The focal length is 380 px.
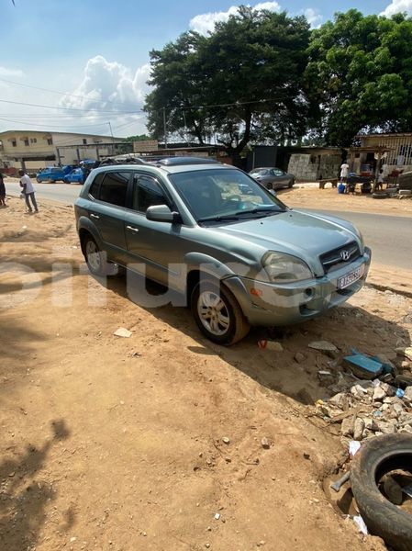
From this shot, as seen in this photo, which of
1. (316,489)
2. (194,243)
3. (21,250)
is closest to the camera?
(316,489)

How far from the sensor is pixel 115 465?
2406mm

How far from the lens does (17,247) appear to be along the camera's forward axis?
309 inches

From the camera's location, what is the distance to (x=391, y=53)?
79.7 ft

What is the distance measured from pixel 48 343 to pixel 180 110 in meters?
35.6

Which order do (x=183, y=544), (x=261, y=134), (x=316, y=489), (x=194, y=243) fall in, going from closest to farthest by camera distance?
1. (x=183, y=544)
2. (x=316, y=489)
3. (x=194, y=243)
4. (x=261, y=134)

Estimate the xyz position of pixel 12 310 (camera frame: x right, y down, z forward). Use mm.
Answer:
(-2373, 433, 4648)

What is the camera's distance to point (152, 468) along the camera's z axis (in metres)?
2.38

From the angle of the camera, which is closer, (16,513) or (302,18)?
(16,513)

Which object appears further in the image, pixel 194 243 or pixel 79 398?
pixel 194 243

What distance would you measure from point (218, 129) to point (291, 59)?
9.51 m

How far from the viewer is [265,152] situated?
106ft

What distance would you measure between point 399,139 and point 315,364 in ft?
73.8

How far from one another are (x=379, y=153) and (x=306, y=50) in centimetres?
1606

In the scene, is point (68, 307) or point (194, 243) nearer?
point (194, 243)

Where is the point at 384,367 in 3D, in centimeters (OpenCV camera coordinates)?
(165, 85, 350)

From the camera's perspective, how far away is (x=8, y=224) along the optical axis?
11.0 meters

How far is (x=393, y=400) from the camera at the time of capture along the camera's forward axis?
10.2 ft

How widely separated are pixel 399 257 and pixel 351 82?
23.4m

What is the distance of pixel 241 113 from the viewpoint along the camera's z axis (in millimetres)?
32594

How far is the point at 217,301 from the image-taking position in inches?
147

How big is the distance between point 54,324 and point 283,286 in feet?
8.75

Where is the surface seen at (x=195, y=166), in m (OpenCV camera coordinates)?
(-0.12, -1.32, 4.62)
